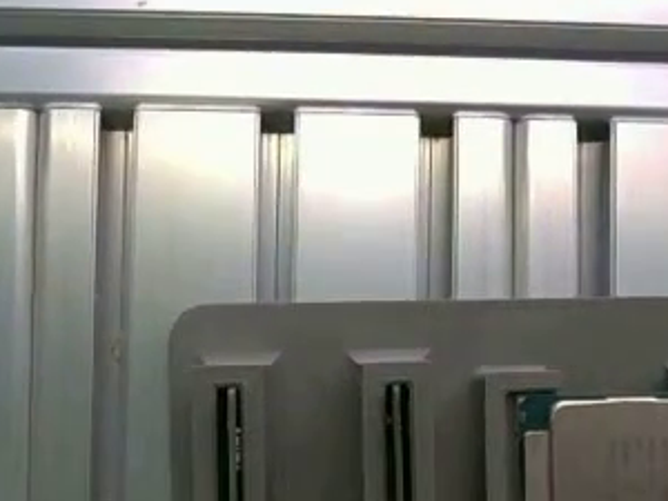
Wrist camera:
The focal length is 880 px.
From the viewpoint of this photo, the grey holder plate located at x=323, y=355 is 20.8 cm away.
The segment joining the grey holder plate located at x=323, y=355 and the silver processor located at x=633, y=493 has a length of 7.7 cm.
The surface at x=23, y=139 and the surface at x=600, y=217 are 14.7 cm apart.
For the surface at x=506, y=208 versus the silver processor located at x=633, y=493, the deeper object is the surface at x=506, y=208.
